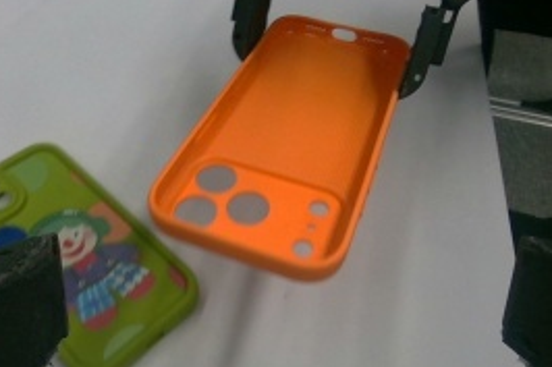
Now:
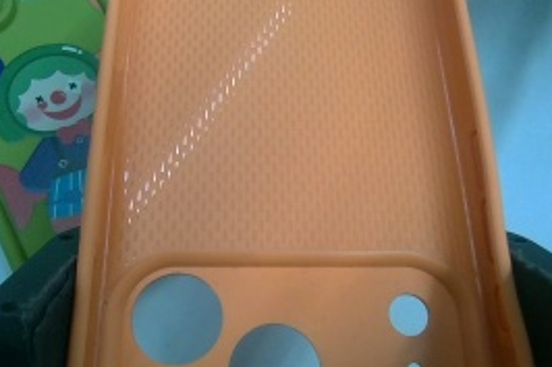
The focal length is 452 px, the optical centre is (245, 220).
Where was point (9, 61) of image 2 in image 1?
[29, 229]
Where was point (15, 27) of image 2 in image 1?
[29, 207]
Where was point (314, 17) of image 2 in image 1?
[219, 156]
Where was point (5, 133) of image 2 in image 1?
hidden
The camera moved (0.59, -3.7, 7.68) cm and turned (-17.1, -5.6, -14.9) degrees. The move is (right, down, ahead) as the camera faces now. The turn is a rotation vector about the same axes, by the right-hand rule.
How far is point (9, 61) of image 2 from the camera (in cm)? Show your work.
Same point in image 1: (29, 229)
Lens distortion: small
Corrected for the turn = (29, 229) rotated by (17.1, 5.6, 14.9) degrees = (93, 42)
Disparity in x = 93 - 9 = 84 px
Pixels from centre = 93 - 245 = -152 px
Depth = (focal length * move right - pixels from centre * move ahead) / disparity = (452 * 0.59 - (-152) * 7.68) / 84 = (266.68 - (-1167.36)) / 84 = 1434.04 / 84 = 17.1 cm
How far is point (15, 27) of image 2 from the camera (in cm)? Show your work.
Same point in image 1: (29, 207)
Lens distortion: small
Corrected for the turn = (29, 207) rotated by (17.1, 5.6, 14.9) degrees = (96, 19)
Disparity in x = 96 - 15 = 81 px
Pixels from centre = 96 - 245 = -149 px
Depth = (focal length * move right - pixels from centre * move ahead) / disparity = (452 * 0.59 - (-149) * 7.68) / 81 = (266.68 - (-1144.32)) / 81 = 1411 / 81 = 17.4 cm
